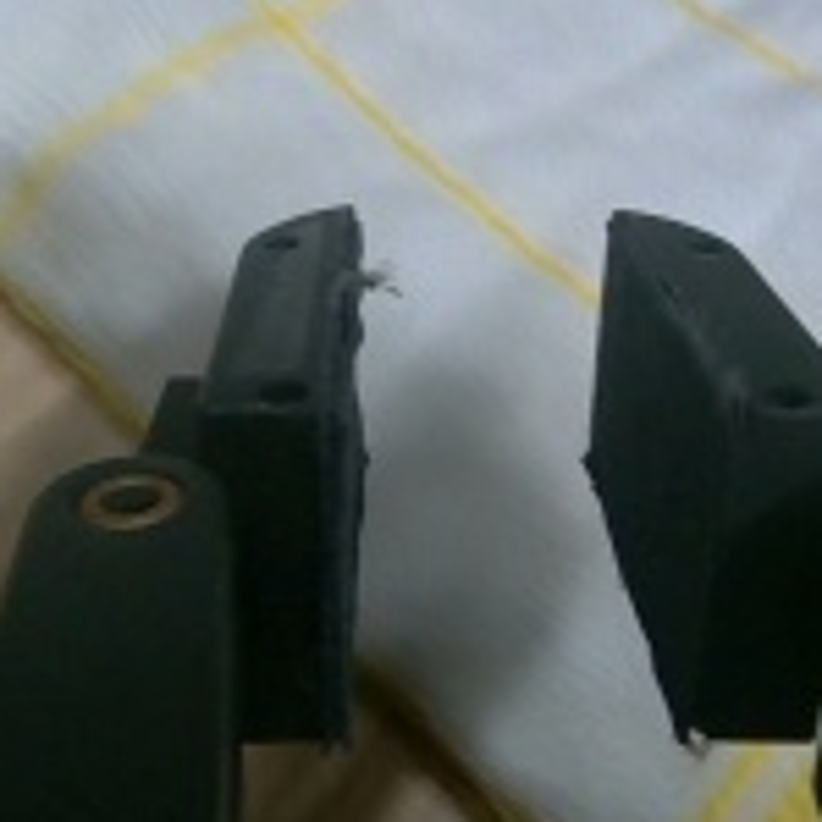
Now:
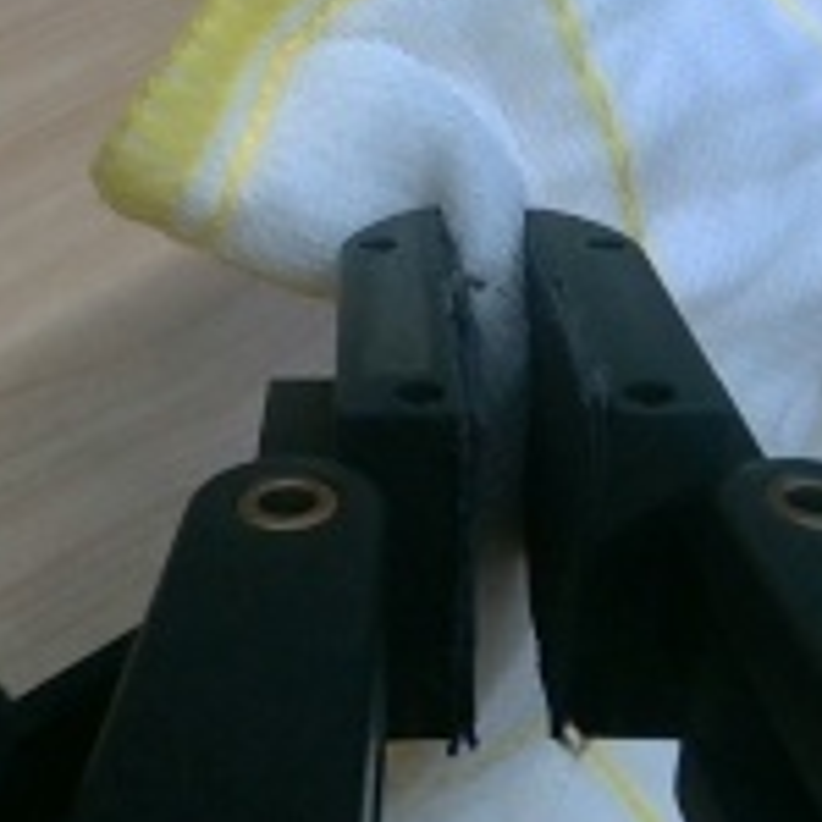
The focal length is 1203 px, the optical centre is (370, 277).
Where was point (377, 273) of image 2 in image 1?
on the gripper
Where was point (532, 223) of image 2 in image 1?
moved
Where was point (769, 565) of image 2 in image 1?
on the gripper
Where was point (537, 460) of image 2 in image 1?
on the gripper
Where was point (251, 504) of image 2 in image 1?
on the gripper
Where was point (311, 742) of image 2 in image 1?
on the gripper
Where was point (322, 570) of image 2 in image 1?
on the gripper
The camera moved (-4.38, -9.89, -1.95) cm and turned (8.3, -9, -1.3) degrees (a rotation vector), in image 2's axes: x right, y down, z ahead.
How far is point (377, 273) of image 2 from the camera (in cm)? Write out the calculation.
Match in image 1: it moves with the camera, so can't triangulate
Estimated depth ≈ 9.0 cm
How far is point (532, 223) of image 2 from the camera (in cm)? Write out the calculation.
Match in image 1: it moved, so can't triangulate
Estimated depth ≈ 9.9 cm
